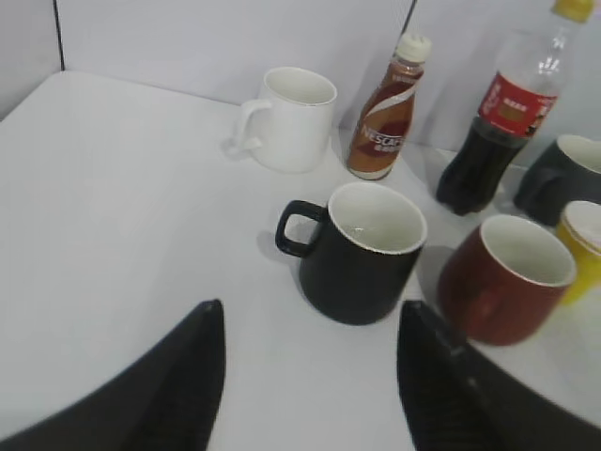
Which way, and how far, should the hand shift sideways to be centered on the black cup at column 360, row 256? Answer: right by 0.039 m
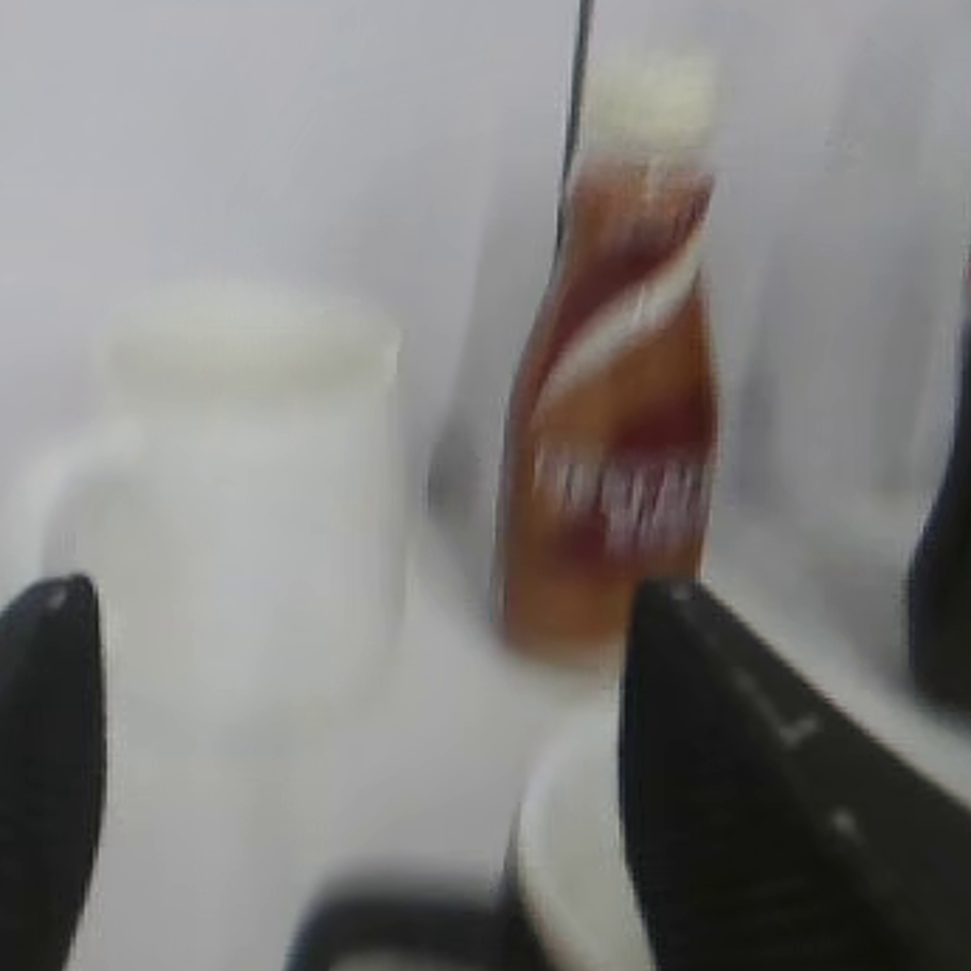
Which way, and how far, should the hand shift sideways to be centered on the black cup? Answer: right by 0.026 m
